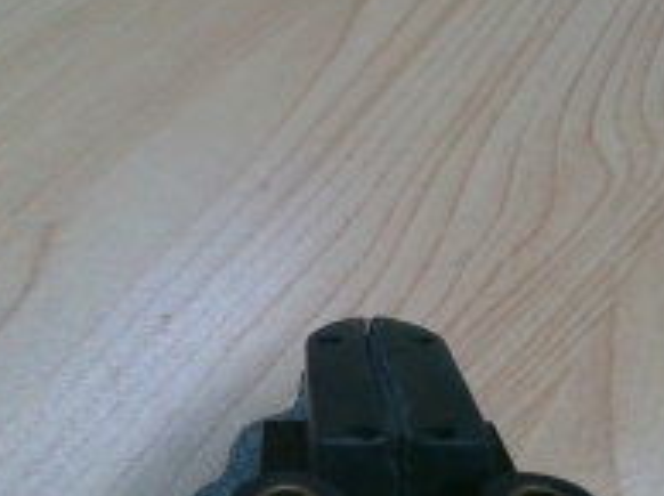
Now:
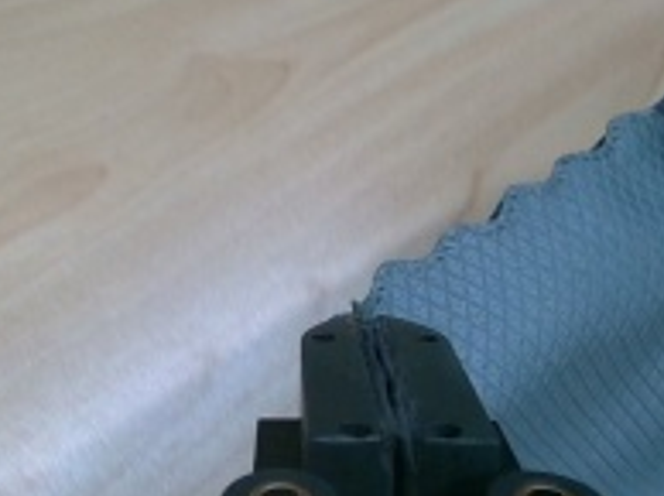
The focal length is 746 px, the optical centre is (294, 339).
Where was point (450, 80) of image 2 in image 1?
[25, 89]
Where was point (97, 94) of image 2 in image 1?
out of view
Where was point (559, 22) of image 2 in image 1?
out of view
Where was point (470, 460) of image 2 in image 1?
on the gripper
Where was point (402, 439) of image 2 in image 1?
on the gripper
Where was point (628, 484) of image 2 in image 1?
out of view
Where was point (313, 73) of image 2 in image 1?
out of view
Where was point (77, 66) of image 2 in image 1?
out of view
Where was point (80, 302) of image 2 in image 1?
out of view
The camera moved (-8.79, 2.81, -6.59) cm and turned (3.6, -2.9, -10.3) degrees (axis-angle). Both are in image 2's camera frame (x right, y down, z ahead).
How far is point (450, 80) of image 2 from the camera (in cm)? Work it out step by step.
Match in image 1: (25, 89)
Lens distortion: small
Corrected for the turn = (25, 89) rotated by (-3.6, 2.9, 10.3) degrees = (115, 104)
Shift in x = 115 - 450 = -335 px
Pixels from centre = 115 - 294 = -179 px
Depth = (focal length × move right - pixels from centre × move ahead) / shift = (746 × (-8.79) - (-179) × (-6.59)) / (-335) = (-6557.34 - 1179.61) / (-335) = -7736.95 / (-335) = 23.1 cm
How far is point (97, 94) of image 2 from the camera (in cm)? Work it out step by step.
Match in image 1: out of view, so can't triangulate
Depth ≈ 20.0 cm
